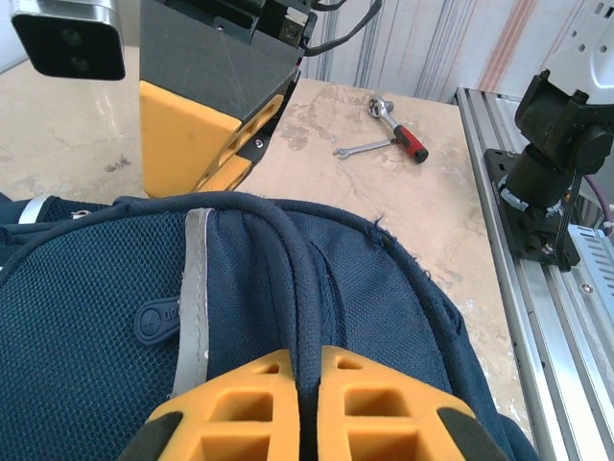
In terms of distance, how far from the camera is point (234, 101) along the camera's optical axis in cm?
12.2

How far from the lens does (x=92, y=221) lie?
0.418ft

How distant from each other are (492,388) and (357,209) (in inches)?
8.64

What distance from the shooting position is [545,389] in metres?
0.295

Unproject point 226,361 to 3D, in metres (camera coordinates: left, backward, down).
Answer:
(0.021, -0.103, 0.036)

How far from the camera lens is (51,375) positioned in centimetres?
11.1

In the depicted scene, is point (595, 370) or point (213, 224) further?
point (595, 370)

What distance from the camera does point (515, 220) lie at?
0.423 metres

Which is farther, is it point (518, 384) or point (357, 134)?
point (357, 134)

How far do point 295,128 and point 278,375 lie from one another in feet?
1.632

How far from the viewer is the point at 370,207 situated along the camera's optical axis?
433 millimetres

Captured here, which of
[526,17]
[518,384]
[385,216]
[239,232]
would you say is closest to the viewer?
[239,232]

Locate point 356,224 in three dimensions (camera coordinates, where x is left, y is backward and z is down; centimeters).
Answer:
(-1.8, -13.1, -0.2)

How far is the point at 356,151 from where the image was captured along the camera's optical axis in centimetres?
51.1

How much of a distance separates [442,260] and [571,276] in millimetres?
137

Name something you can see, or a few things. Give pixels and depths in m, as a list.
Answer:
- backpack fabric (293, 279): 0.087 m

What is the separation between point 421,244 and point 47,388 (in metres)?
0.349

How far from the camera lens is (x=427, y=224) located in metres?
0.419
